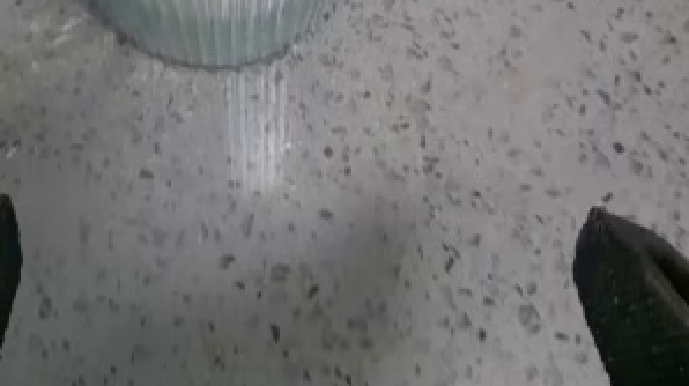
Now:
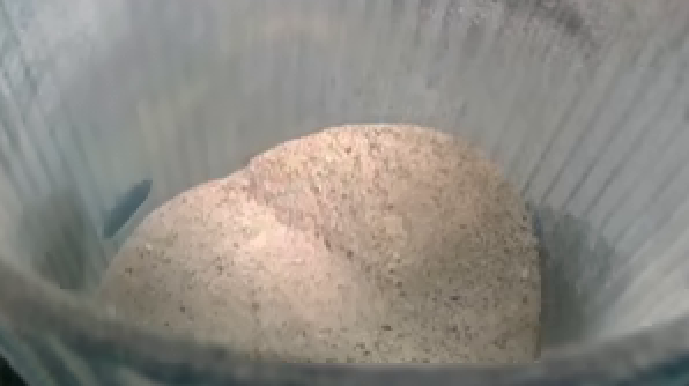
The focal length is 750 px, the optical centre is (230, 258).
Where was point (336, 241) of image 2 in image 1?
out of view
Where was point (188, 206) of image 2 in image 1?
out of view
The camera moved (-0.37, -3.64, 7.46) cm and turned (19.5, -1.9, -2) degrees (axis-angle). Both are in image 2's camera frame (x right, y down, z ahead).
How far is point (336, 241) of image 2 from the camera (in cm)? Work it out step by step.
Same point in image 1: out of view, so can't triangulate
Estimated depth ≈ 14.3 cm
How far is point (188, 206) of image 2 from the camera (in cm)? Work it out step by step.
Same point in image 1: out of view, so can't triangulate
Estimated depth ≈ 15.2 cm
